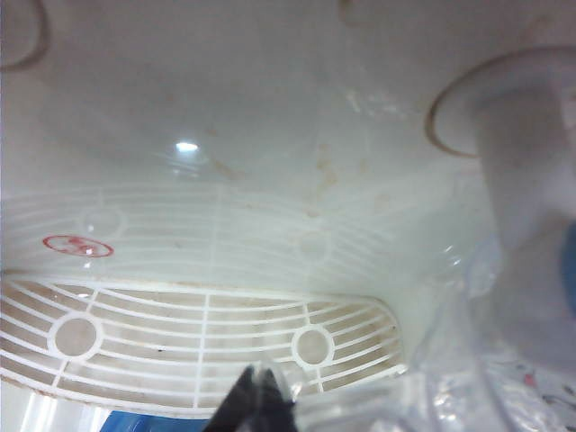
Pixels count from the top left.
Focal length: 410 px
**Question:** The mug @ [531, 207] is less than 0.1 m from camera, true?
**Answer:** yep

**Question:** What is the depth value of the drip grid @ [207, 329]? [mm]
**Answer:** Depth: 221 mm.

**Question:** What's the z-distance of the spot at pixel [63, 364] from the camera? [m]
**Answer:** 0.200 m.

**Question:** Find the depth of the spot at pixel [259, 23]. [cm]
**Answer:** It's 6.7 cm away.

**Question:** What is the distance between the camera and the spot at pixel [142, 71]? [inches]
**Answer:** It's 3.0 in away.

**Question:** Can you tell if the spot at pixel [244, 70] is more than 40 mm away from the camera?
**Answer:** yep

